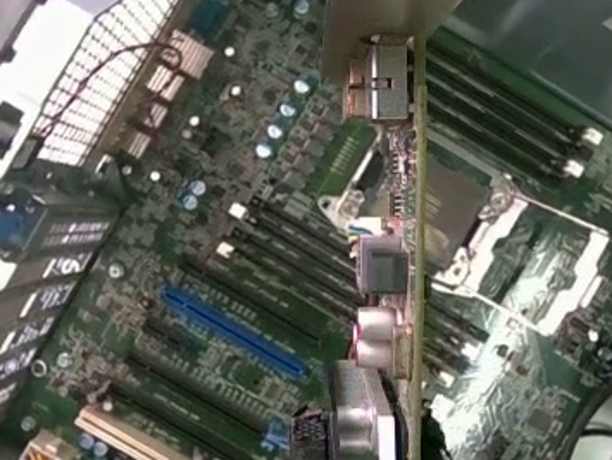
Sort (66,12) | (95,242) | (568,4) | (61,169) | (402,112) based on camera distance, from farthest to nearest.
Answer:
(95,242) > (61,169) > (568,4) > (66,12) > (402,112)

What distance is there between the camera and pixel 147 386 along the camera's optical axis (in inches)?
15.17

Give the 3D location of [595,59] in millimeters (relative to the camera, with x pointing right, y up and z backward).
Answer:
(132, 78, -304)

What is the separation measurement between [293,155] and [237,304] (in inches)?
3.49

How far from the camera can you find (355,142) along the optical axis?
38.1 centimetres

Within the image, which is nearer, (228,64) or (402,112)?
(402,112)

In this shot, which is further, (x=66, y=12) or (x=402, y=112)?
(x=66, y=12)

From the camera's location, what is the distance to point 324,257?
0.381 m

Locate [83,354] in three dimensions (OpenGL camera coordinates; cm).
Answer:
(-12.5, -7.0, -38.7)

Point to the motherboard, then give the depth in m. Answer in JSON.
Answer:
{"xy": [212, 247], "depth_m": 0.383}

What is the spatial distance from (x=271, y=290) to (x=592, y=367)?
188mm

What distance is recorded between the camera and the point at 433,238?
0.379 meters

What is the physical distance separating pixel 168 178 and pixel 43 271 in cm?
9.2

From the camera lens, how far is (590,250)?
0.333 metres

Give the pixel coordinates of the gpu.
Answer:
(405, 333)

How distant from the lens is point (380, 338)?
0.145 m

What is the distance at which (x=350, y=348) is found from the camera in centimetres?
37.3

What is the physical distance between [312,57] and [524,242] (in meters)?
0.158

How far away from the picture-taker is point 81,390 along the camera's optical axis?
38.7 centimetres
